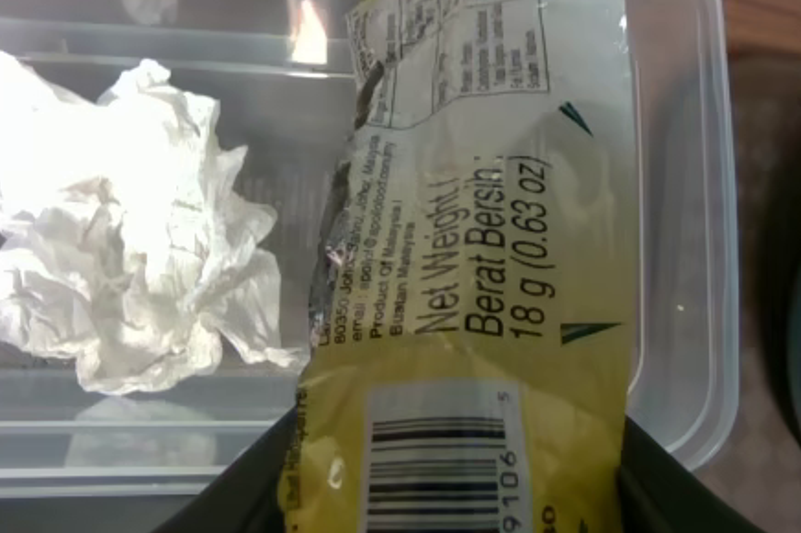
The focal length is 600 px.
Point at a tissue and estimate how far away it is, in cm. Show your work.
Location: (96, 226)
Edge pixels: (105, 394), (128, 69)
Size in the image = √((128 − 105)² + (394 − 69)²) = 326 px
Real size ≈ 10.4 cm
Depth = focal length × real size / size in the image = 600 × 10.4 / 326 = 19.1 cm
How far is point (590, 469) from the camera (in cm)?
6.7
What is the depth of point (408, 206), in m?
0.076
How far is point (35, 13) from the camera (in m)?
0.220
